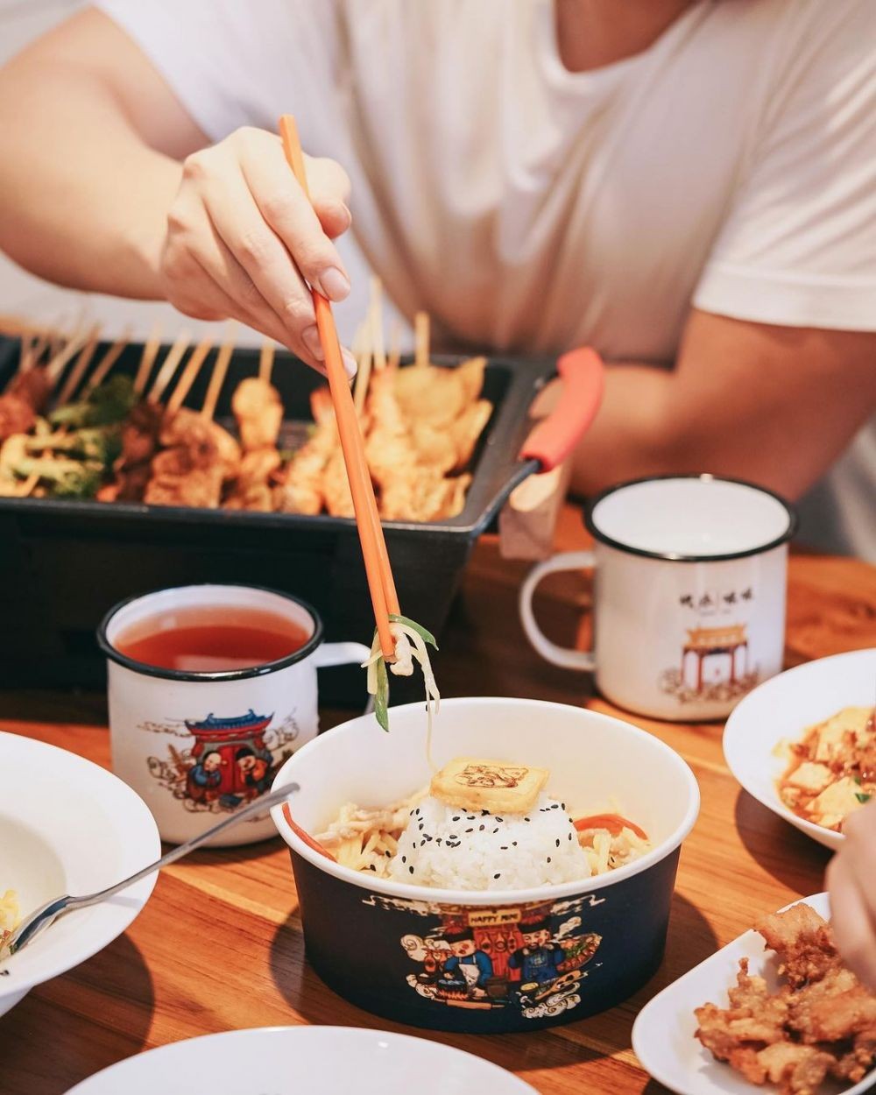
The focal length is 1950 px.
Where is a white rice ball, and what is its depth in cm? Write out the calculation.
Location: (489, 848)
Edges: (399, 848), (581, 848)
Size in the image = 581 - 399 = 182 px
True size ~ 6.2 cm
Depth = focal length * true size / size in the image = 1950 * 6.2 / 182 = 66.4 cm
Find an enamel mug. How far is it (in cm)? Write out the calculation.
Location: (678, 594)
Edges: (612, 701), (748, 484)
Size in the image = sqrt((748 - 612)**2 + (701 - 484)**2) = 256 px
True size ~ 11.1 cm
Depth = focal length * true size / size in the image = 1950 * 11.1 / 256 = 84.6 cm
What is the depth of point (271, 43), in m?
1.098
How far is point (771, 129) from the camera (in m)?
1.035
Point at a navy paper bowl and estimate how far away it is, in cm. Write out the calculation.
Location: (420, 919)
Edges: (298, 889), (679, 850)
Size in the image = sqrt((679 - 298)**2 + (889 - 850)**2) = 383 px
True size ~ 12.9 cm
Depth = focal length * true size / size in the image = 1950 * 12.9 / 383 = 65.7 cm
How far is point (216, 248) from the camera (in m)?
0.771
